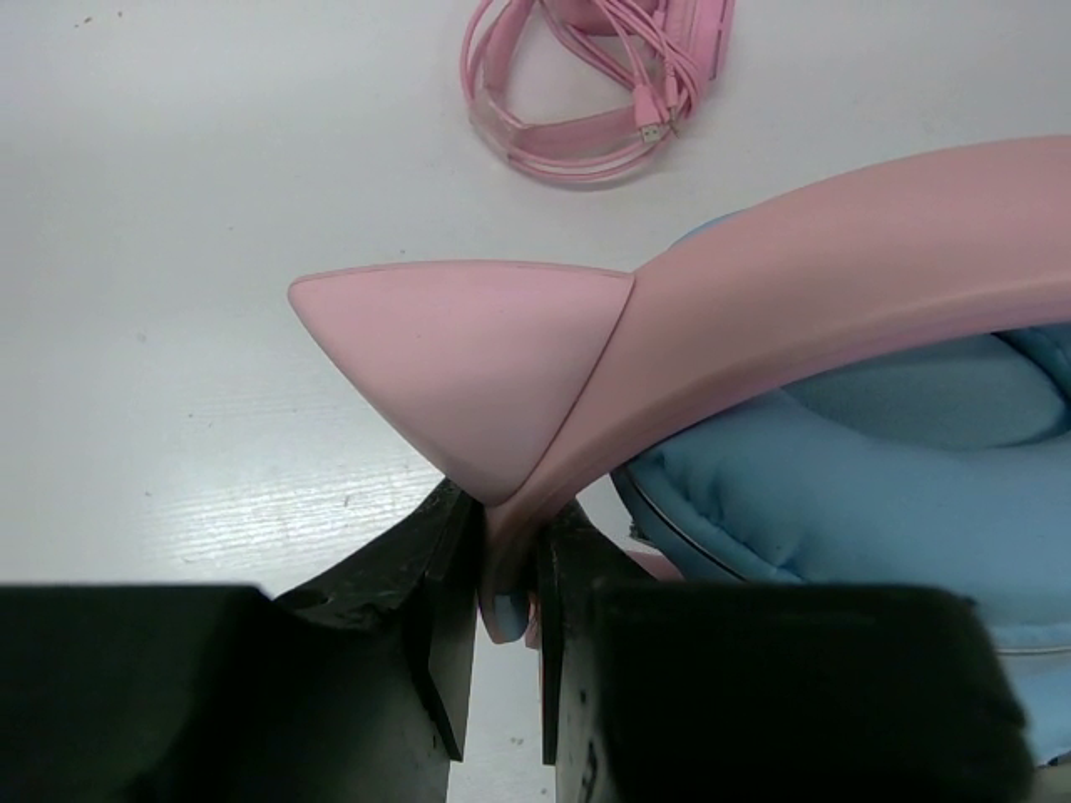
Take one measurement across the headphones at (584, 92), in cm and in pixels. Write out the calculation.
Physical size ≈ 17.8 cm
Endpoints: (464, 92), (703, 92)
Apparent size = 703 - 464 = 239 px
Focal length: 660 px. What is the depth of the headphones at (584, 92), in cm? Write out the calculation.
Distance = focal length · physical size / apparent size = 660 · 17.8 / 239 = 49.2 cm
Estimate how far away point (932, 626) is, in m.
0.034
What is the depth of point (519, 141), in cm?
48.5
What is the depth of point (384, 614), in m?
0.067
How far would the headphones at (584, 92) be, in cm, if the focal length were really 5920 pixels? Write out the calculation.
Distance = focal length · physical size / apparent size = 5920 · 17.8 / 239 = 440.9 cm
